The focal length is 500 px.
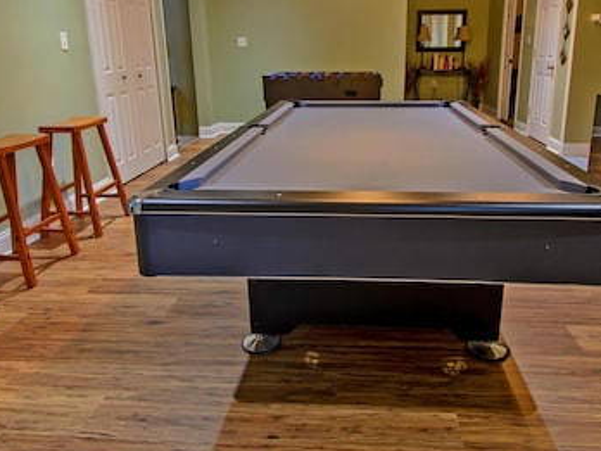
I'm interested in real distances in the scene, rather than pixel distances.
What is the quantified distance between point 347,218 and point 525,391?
106cm

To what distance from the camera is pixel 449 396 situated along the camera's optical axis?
1.74 m

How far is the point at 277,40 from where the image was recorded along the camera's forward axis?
19.8ft

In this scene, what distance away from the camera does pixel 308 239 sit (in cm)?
121

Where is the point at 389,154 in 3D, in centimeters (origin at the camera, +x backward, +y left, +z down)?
(-181, -33, -26)

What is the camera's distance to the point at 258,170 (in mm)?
1605

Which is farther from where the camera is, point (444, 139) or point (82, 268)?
point (82, 268)

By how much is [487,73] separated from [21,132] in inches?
276

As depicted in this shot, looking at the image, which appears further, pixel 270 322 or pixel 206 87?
pixel 206 87

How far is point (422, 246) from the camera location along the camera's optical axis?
1180mm

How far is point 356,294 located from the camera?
75.6 inches

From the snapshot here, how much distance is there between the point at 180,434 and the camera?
166 centimetres

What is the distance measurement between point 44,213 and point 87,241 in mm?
295

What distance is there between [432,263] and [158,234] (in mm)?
668

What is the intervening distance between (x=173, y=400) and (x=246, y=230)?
879mm

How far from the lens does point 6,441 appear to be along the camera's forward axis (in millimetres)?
1674

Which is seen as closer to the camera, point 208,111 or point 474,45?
point 208,111

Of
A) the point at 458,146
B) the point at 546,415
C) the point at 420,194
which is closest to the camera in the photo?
the point at 420,194

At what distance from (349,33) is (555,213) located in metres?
5.31

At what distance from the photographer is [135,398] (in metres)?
1.83

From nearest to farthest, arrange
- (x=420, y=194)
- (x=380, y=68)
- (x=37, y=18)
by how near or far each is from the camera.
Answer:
(x=420, y=194), (x=37, y=18), (x=380, y=68)

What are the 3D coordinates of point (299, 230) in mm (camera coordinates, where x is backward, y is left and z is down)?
(-1201, -2, 8)

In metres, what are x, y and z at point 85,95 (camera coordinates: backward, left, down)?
(-3.80, 1.60, -0.98)
